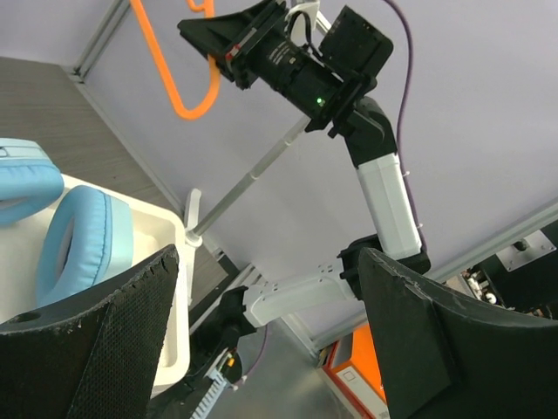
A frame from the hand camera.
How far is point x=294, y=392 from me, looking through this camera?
Approximately 801 mm
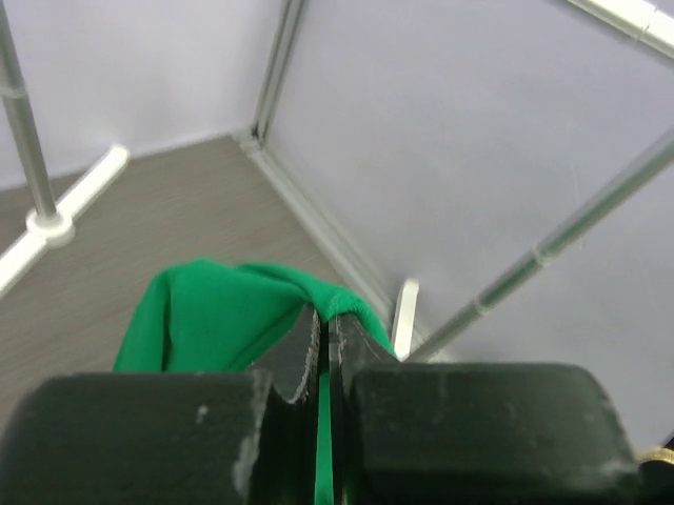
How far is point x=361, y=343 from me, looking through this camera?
Approximately 100 mm
